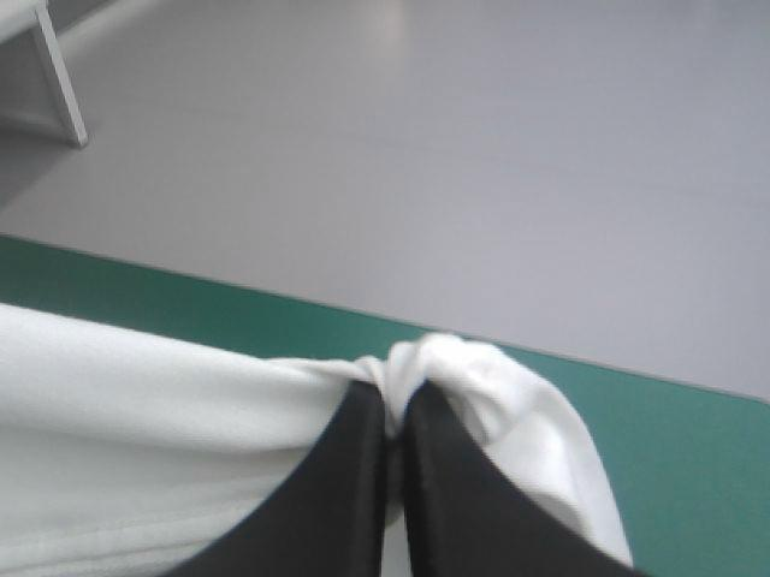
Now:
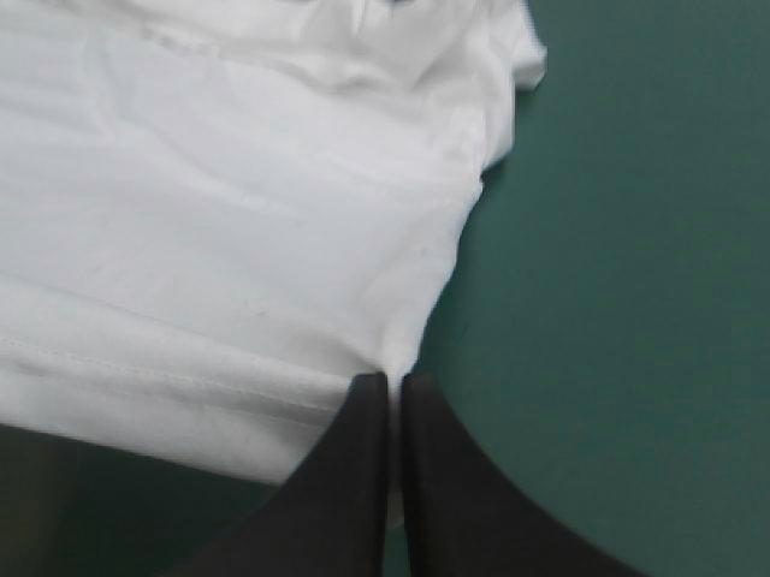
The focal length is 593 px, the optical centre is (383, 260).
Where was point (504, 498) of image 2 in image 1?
on the gripper
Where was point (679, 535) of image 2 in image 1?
out of view
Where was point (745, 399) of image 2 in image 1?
out of view
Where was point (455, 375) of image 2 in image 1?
out of view
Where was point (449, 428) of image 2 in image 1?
on the gripper
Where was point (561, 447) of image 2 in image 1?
out of view
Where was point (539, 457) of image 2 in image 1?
out of view
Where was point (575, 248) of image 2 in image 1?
out of view
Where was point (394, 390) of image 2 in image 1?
on the gripper
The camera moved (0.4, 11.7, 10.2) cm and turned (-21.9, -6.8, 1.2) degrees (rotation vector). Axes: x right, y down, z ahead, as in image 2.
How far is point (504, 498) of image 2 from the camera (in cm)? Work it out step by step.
Match in image 1: it moves with the camera, so can't triangulate
Depth ≈ 7.6 cm
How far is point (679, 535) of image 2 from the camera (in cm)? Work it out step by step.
Match in image 1: out of view, so can't triangulate
Depth ≈ 39.0 cm
